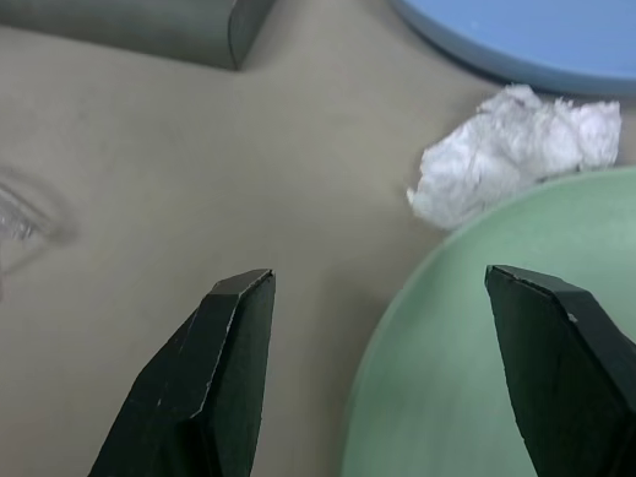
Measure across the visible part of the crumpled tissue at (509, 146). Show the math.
Physical span: about 7.6 cm
Edges: (412, 186), (617, 102)
Span in pixels = sqrt((617 - 412)^2 + (186 - 102)^2) = 222 px
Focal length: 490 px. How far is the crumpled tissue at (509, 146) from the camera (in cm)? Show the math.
Distance = focal length * physical span / span in pixels = 490 * 7.6 / 222 = 16.8 cm
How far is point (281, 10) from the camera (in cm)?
20.0
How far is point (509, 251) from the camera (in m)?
0.142
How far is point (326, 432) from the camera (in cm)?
11.5
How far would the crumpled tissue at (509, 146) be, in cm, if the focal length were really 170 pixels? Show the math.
Distance = focal length * physical span / span in pixels = 170 * 7.6 / 222 = 5.8 cm
